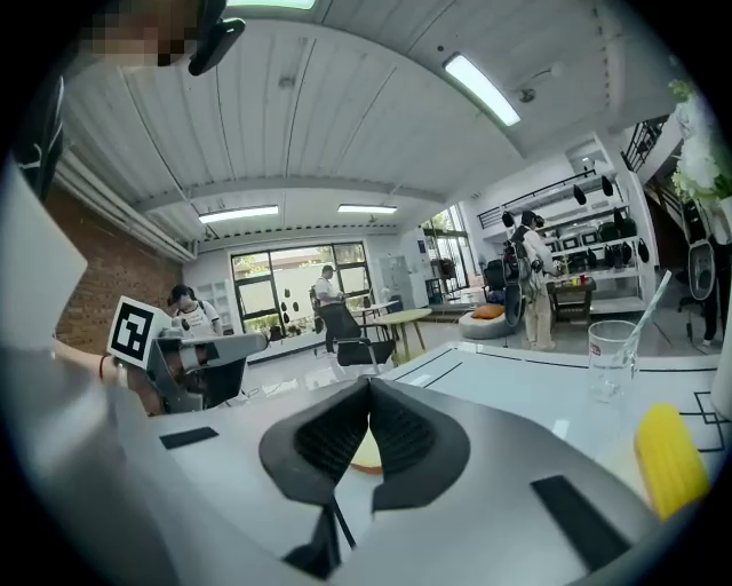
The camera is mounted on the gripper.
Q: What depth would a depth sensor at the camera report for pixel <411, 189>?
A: 3.15 metres
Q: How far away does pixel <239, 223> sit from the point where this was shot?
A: 2.90 metres
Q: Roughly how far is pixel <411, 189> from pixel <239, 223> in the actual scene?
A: 3.59 metres
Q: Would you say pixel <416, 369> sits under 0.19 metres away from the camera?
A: no
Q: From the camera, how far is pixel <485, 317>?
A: 2.46 metres
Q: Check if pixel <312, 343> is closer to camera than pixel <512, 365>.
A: no
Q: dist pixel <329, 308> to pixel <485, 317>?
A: 2.40 metres
